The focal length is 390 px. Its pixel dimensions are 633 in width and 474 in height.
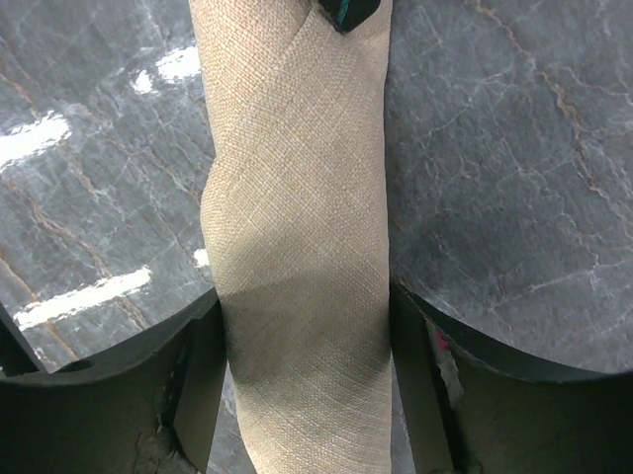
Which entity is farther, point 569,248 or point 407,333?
point 569,248

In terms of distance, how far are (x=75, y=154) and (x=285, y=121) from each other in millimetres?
94

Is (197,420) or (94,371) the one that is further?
(197,420)

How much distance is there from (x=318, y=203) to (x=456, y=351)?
0.055m

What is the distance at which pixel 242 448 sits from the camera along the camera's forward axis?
192 millimetres

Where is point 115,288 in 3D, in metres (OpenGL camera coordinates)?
(-0.088, -0.022, -0.169)

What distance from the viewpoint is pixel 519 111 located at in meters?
0.125

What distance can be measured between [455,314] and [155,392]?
0.380 ft

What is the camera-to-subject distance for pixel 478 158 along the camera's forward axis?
13.2 centimetres

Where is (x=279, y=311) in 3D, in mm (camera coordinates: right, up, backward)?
(-11, -23, -121)

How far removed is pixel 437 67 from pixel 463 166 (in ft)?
0.111

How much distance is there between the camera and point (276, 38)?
10.4cm

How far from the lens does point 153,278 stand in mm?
164

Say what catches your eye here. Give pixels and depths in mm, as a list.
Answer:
- napkin (297, 197): 113 mm

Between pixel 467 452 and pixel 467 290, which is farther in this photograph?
pixel 467 290

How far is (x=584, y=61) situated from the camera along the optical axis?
11.8 centimetres

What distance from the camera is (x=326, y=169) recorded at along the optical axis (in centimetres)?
11.2

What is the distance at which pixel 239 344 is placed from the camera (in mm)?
127
